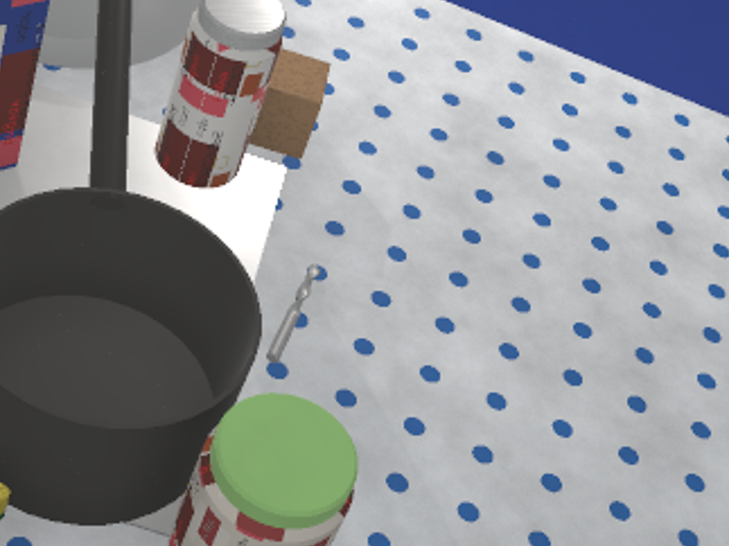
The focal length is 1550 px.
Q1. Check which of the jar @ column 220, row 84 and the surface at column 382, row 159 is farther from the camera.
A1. the surface at column 382, row 159

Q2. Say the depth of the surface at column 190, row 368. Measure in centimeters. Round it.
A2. ~94 cm

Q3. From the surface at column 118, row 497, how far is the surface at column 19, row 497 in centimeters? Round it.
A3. ~5 cm

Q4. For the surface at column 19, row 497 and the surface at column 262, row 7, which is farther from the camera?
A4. the surface at column 262, row 7

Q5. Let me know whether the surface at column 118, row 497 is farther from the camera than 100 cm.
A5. no

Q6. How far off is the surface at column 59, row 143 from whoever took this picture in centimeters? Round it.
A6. ~104 cm

